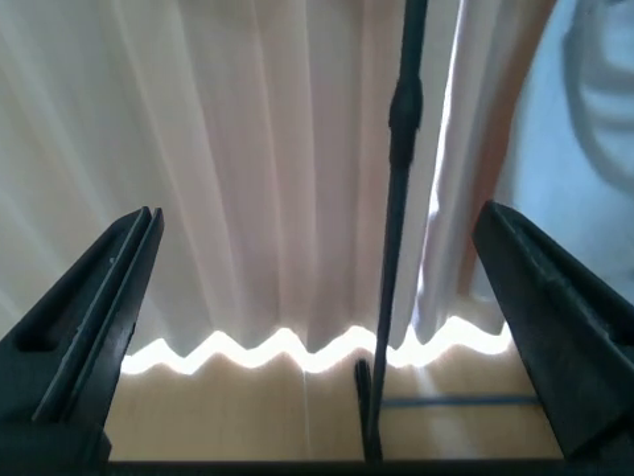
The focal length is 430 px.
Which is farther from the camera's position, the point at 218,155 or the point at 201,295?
the point at 201,295

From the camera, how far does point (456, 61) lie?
663 mm

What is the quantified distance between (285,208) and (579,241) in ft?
1.614

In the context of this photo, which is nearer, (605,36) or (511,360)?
(605,36)

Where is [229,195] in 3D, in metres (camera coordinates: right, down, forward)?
(-0.162, -0.080, 0.784)

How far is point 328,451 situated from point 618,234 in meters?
0.735

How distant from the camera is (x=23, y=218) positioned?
79.9cm

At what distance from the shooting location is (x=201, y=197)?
0.800 metres

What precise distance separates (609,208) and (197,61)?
1.938ft

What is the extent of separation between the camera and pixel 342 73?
0.696 metres

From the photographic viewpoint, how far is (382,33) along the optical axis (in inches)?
26.12

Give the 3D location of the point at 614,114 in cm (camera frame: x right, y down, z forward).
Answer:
(35.0, -14.6, 52.9)

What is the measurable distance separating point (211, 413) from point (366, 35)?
0.906m

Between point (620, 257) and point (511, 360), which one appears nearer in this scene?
point (620, 257)

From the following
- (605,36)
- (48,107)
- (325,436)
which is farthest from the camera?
(325,436)

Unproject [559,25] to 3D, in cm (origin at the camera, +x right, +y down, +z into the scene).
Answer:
(27.7, -24.4, 51.1)

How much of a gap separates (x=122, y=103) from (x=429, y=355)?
0.932m

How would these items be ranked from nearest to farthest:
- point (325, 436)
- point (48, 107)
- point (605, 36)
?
point (605, 36), point (48, 107), point (325, 436)

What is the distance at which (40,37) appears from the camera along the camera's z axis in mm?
571

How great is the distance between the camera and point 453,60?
0.664 m

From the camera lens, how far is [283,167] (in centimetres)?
79.0

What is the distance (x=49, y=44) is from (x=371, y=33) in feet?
1.563

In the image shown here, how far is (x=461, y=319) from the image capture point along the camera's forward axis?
1155 millimetres
